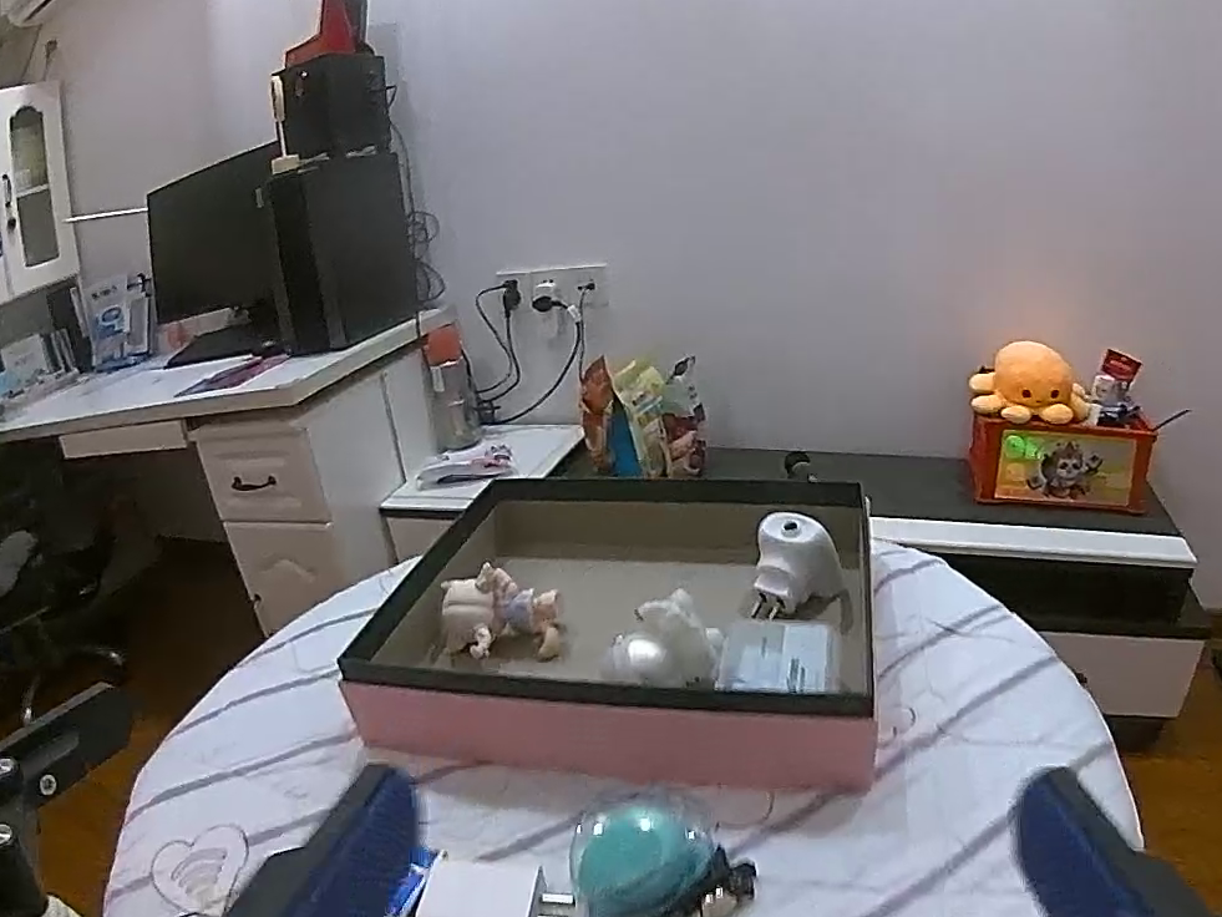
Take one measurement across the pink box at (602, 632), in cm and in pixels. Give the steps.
Actual span ≈ 30.5 cm
Edge pixels: (364, 628), (871, 637)
Apparent span = √((871 - 364)² + (637 - 628)²) = 507 px
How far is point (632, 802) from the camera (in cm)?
33.0
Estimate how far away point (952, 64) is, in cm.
113.0
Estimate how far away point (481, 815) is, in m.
0.356
